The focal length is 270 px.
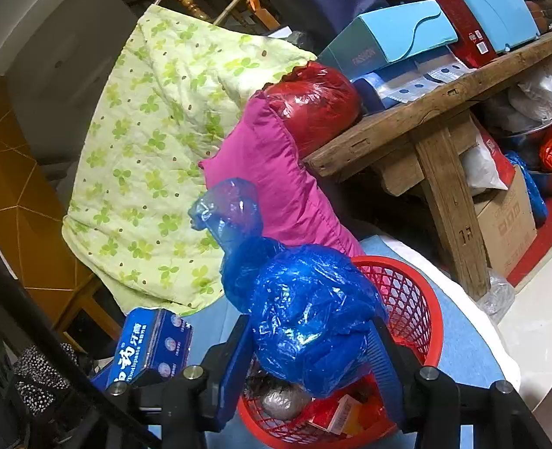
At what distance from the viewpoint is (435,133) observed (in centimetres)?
43.1

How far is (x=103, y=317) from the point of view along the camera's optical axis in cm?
109.8

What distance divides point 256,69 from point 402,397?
733 mm

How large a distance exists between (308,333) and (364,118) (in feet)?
1.615

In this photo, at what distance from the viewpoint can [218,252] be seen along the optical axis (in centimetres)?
110.6

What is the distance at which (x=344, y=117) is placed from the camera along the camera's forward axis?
449mm

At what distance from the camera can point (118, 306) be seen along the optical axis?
123.7 centimetres

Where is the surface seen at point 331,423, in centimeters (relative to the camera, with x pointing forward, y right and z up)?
(21.0, 5.0, -20.0)

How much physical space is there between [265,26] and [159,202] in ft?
3.417

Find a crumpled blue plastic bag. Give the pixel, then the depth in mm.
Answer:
(302, 317), 105 mm

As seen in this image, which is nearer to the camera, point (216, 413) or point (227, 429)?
point (216, 413)

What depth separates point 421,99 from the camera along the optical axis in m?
0.384

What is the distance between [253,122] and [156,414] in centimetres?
33.5

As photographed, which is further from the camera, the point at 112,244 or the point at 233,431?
the point at 112,244

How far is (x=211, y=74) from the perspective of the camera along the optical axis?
0.714m

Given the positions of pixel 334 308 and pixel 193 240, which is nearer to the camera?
pixel 334 308

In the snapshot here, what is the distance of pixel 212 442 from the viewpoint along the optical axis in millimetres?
350

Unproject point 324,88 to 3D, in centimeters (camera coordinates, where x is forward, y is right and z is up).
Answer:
(42.6, 8.0, 24.4)
